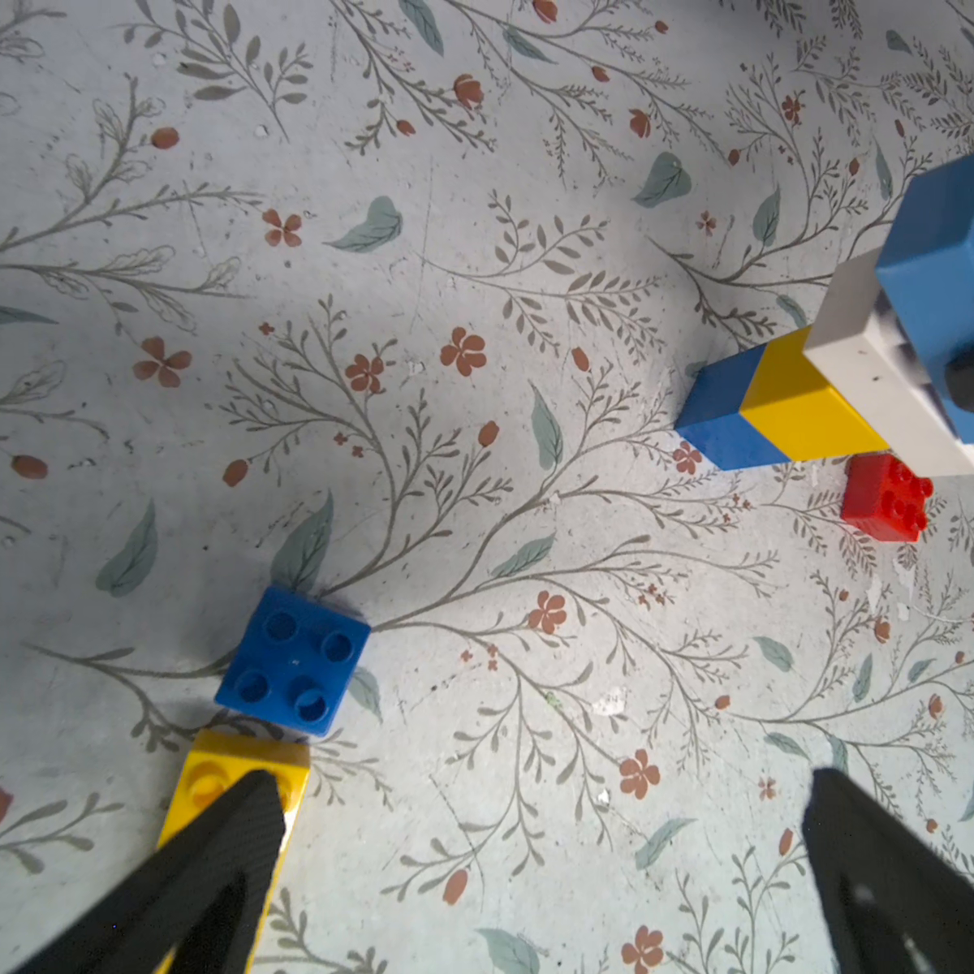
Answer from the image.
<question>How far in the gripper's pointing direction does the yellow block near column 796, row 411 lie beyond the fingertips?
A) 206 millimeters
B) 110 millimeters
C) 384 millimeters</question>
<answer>B</answer>
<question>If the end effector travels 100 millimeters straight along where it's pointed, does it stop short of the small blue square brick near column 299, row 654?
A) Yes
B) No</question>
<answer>B</answer>
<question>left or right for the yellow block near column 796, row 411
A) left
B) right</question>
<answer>B</answer>
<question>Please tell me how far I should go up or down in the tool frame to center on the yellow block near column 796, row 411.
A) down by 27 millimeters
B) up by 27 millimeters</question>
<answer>B</answer>
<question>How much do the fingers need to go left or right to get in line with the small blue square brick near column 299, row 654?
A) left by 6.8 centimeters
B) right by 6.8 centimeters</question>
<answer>A</answer>
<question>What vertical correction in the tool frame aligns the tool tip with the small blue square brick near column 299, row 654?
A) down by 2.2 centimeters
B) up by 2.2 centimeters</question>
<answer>A</answer>
